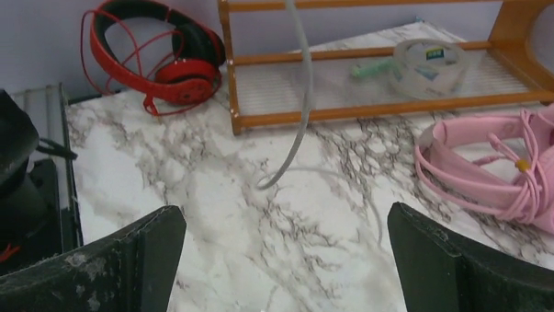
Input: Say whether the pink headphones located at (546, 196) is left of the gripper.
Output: no
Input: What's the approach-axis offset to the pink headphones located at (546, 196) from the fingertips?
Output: 0.110 metres more.
